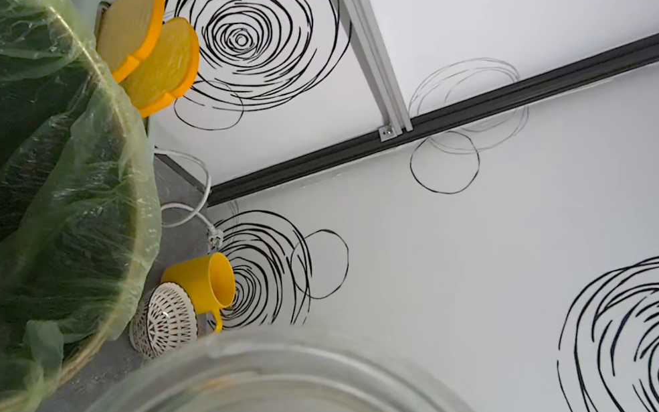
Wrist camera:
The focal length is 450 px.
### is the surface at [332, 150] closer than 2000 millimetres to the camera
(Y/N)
Y

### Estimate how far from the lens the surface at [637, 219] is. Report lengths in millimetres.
698 millimetres

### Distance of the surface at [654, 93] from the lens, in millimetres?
763 millimetres

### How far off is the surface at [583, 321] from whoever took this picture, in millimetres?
671 millimetres

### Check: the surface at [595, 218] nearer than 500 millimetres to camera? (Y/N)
N

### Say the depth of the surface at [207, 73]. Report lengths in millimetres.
689 millimetres

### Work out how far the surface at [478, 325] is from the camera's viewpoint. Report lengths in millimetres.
710 millimetres

